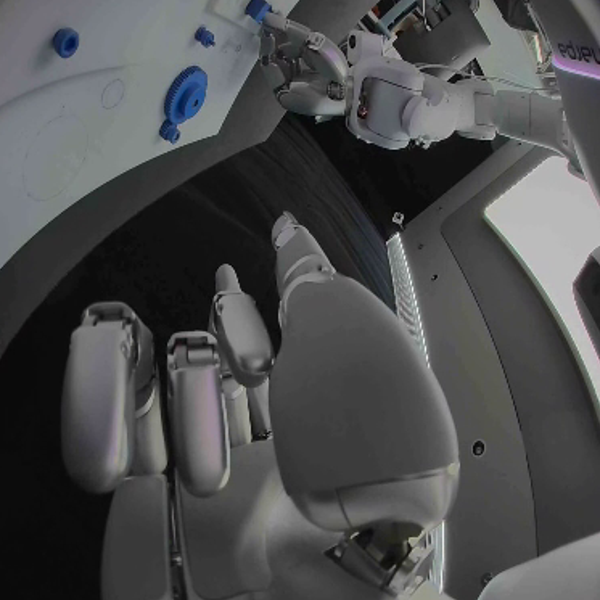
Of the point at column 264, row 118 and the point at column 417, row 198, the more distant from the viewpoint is the point at column 417, row 198.
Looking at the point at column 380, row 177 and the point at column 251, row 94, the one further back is the point at column 380, row 177.
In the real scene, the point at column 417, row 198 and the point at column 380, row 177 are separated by 0.6m, point to point.
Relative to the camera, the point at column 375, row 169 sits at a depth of 2.5m.
